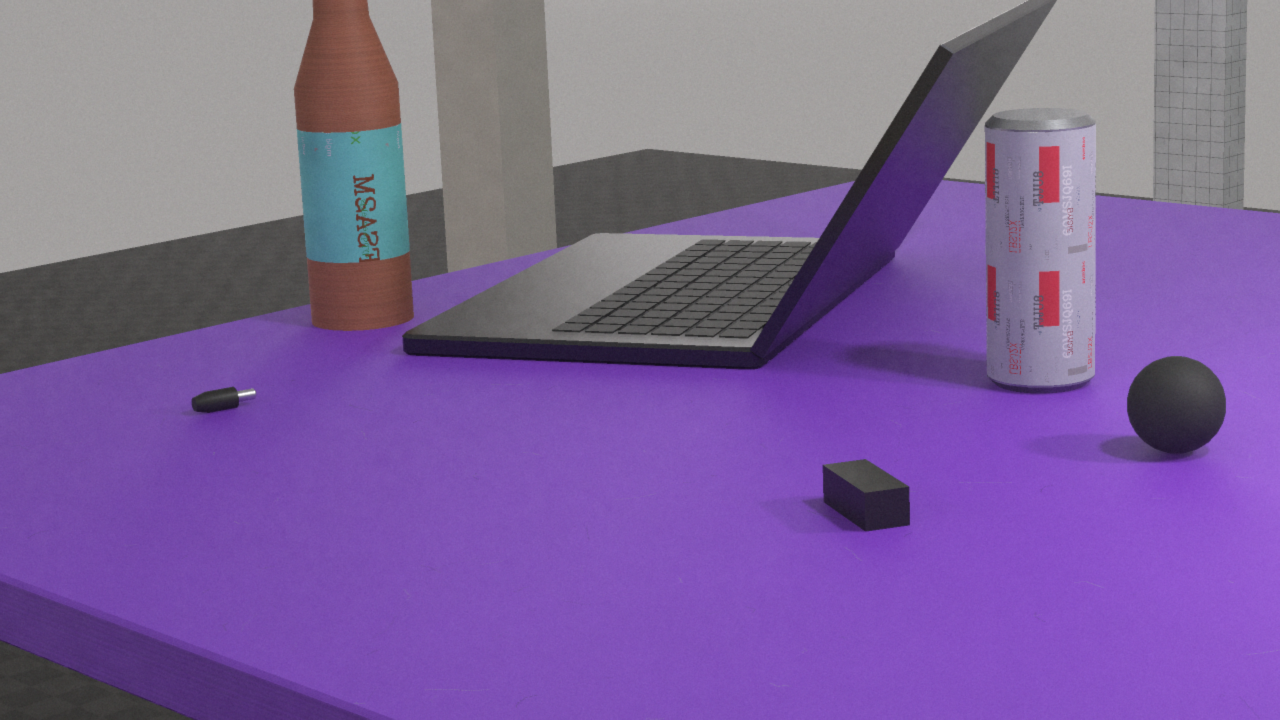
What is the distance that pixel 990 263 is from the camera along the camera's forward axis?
3.719 ft

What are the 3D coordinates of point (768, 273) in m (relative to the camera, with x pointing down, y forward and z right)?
(-0.052, 1.388, 0.077)

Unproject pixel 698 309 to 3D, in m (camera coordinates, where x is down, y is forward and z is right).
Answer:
(-0.028, 1.294, 0.033)

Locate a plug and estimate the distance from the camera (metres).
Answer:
(221,399), 1.164 metres

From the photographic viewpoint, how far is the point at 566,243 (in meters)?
5.886

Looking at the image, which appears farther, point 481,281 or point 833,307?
point 481,281

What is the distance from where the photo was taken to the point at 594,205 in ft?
21.088

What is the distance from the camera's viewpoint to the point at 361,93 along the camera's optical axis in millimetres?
1309

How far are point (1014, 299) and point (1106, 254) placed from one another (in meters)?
0.358

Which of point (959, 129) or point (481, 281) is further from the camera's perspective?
point (481, 281)

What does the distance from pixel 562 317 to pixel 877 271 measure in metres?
0.239

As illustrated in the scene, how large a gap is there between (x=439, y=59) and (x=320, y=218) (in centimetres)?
116.7

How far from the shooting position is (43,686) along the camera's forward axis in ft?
9.840

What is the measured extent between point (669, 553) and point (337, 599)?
5.21 inches

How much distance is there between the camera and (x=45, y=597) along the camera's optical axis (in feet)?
2.963

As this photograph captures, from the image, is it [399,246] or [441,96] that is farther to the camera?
[441,96]

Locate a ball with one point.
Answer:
[1176,404]

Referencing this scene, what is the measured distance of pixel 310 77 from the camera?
131.3 cm

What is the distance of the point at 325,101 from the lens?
1.309 m
